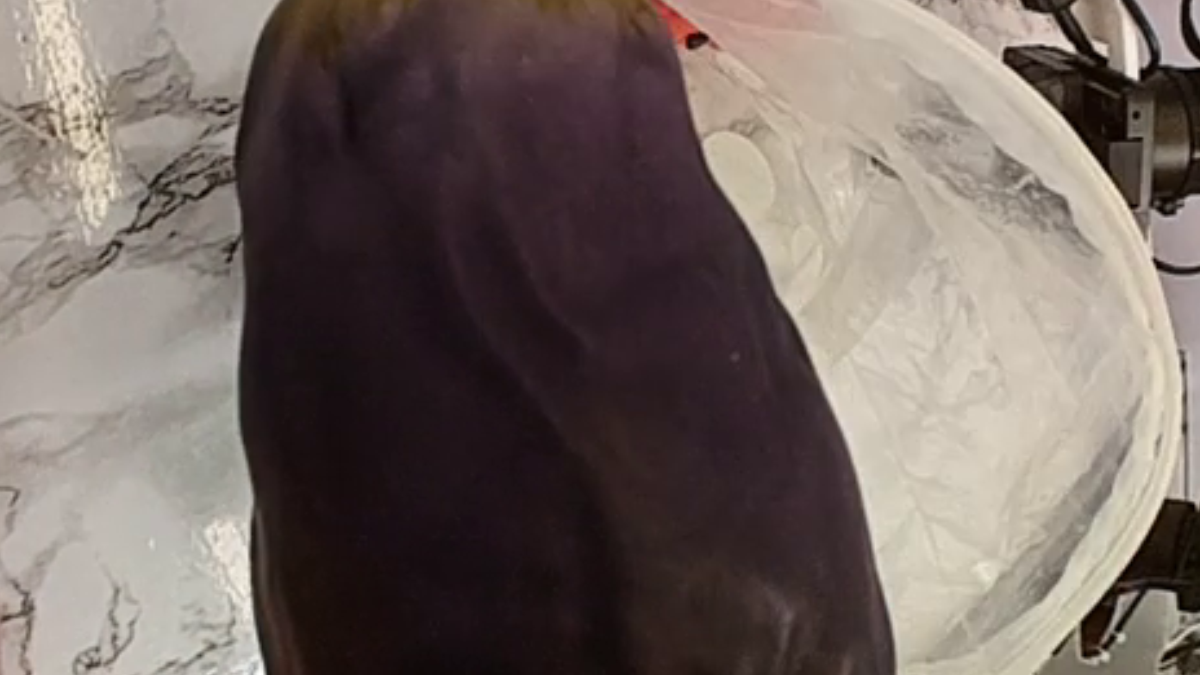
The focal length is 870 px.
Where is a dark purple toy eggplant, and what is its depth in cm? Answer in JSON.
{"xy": [565, 425], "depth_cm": 7.6}
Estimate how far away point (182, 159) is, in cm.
20.4
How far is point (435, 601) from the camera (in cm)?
7.2
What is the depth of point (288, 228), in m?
0.085
